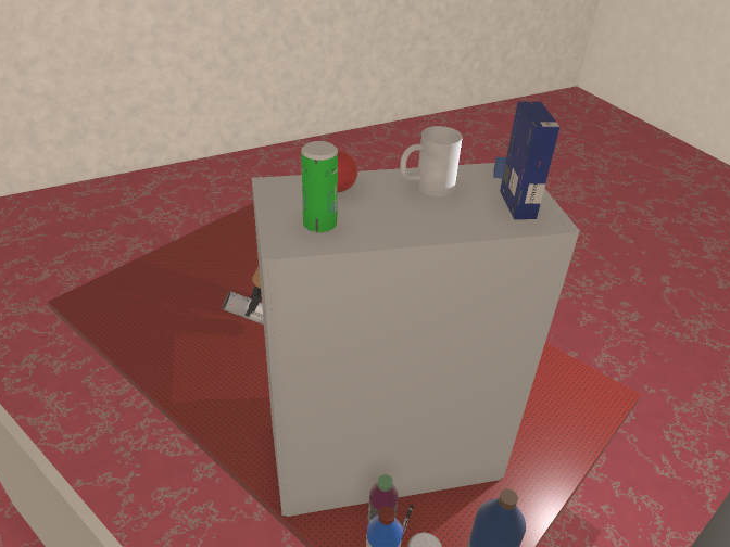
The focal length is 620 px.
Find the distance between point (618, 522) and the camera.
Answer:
about 6.9 ft
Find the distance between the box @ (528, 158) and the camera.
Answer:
about 3.1 ft
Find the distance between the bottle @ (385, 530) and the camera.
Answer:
about 3.8 ft
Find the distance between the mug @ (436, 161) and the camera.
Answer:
about 3.4 ft
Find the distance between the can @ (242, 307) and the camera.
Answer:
about 5.5 ft
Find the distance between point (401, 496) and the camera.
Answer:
about 4.5 ft
